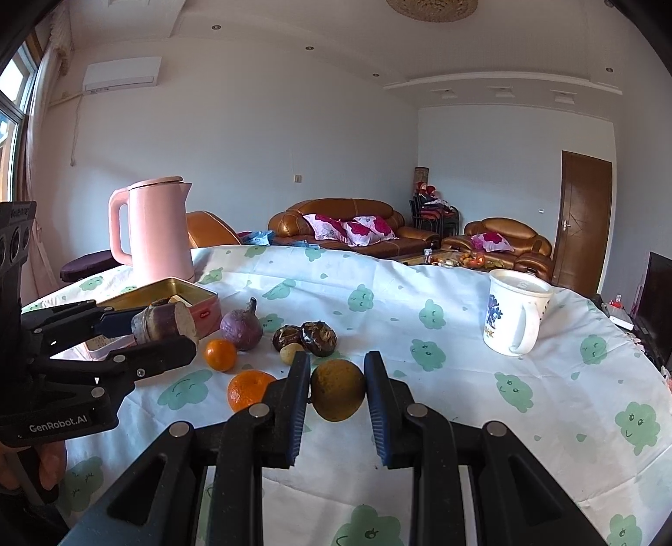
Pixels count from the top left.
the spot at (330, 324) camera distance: 0.36 meters.
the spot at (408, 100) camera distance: 3.91 meters.
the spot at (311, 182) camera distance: 3.14 meters.
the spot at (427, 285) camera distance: 0.43 meters.
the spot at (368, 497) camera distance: 0.13 meters.
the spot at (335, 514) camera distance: 0.11 meters.
